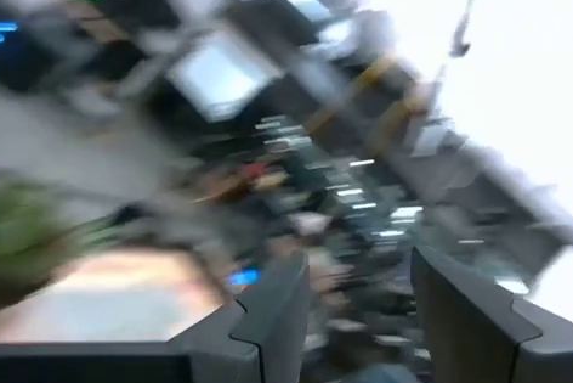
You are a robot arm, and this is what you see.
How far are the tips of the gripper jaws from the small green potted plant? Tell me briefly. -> I'd put it at 31.3 centimetres.
